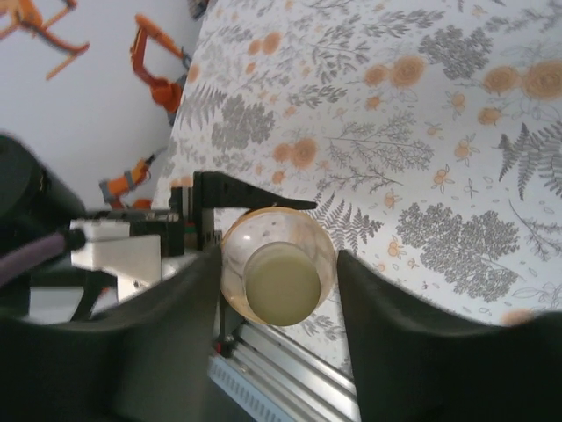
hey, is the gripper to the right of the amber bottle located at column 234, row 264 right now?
yep

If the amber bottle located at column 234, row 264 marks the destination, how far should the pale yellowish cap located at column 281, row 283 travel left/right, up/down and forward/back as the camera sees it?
left 0.9 inches, up 0.1 inches and forward 1.2 inches

